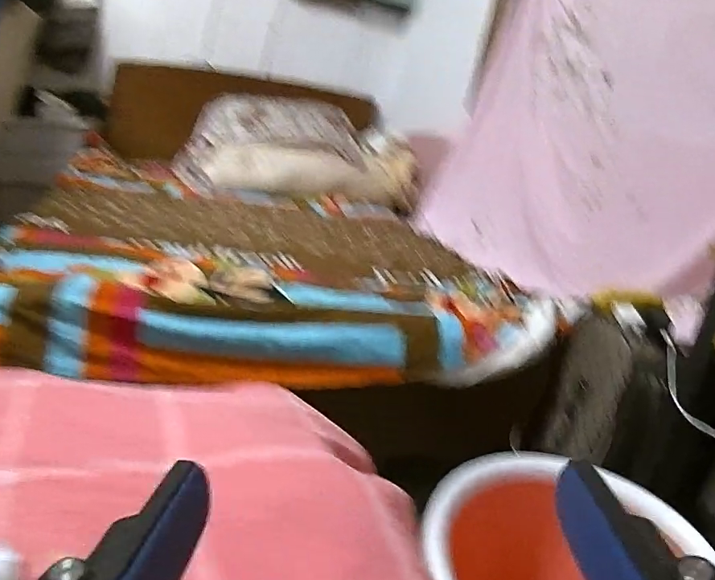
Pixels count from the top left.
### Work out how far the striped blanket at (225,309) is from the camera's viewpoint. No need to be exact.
2 feet

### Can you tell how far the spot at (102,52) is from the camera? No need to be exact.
7 feet

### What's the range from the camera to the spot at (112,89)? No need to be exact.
7 feet

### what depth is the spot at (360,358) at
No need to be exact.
2 feet

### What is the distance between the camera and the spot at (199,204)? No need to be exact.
5 feet

